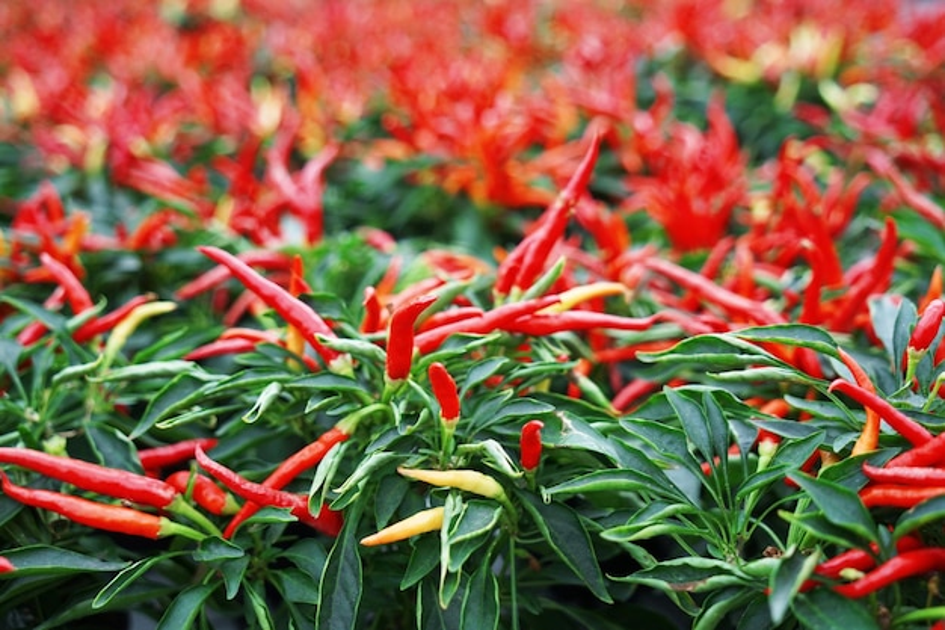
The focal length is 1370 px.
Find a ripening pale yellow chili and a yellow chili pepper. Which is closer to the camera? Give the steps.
Ripening pale yellow chili: at (458, 481), depth ≈ 46.0 cm
Yellow chili pepper: at (584, 295), depth ≈ 54.6 cm
Depths: 46.0 < 54.6
Closer: ripening pale yellow chili
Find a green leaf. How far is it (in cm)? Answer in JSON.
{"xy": [713, 354], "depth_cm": 49.8}
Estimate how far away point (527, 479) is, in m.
0.483
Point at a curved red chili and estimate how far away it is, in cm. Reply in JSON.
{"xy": [545, 230], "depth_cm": 55.1}
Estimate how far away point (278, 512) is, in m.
0.478
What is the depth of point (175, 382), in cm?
51.7
